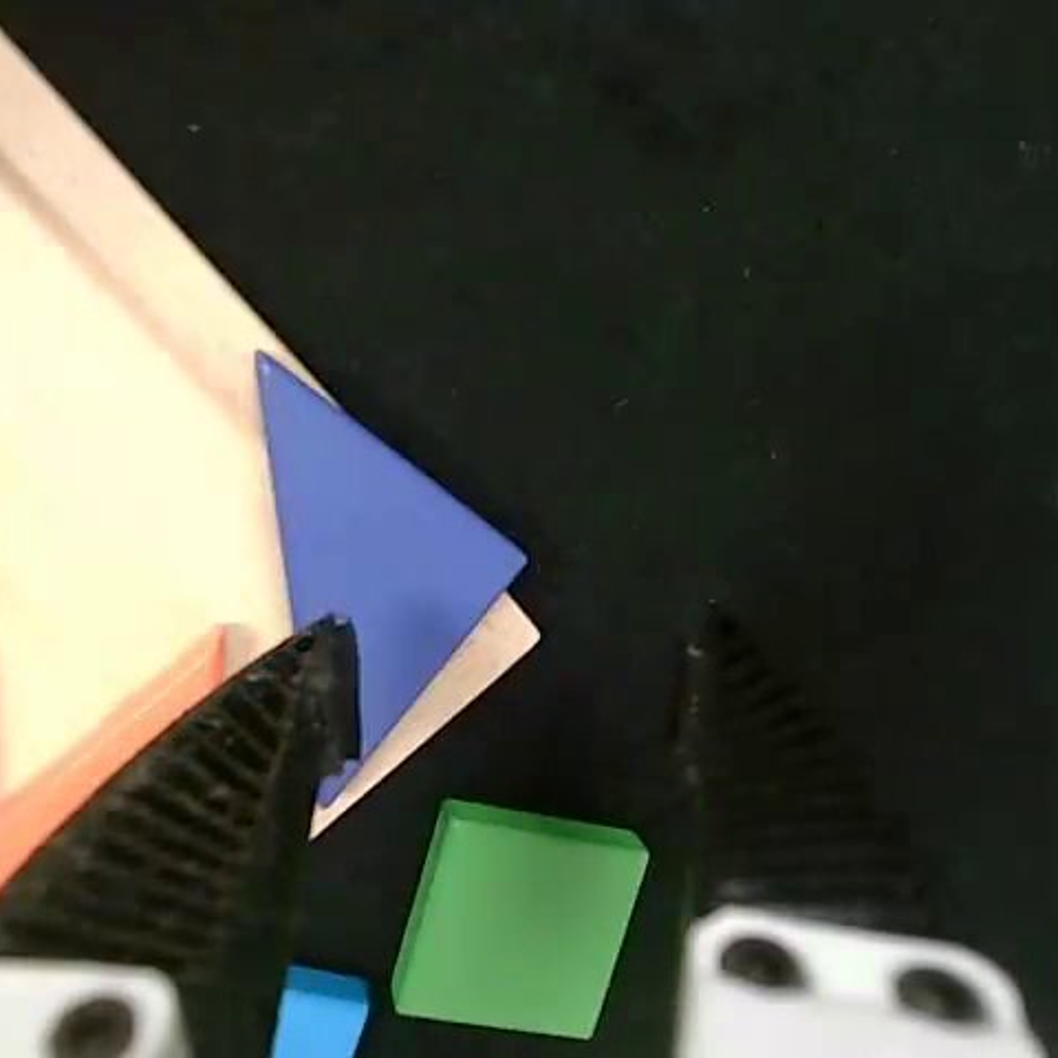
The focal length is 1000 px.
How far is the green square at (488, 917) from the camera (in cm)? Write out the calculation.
Real span ≈ 3.6 cm
Endpoints: (412, 904), (622, 942)
Span in the image = √((622 - 412)² + (942 - 904)²) = 213 px
Distance from the camera = focal length · real span / span in the image = 1000 · 3.6 / 213 = 16.9 cm
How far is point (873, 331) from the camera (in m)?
0.16
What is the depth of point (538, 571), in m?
0.16
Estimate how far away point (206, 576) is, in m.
0.15
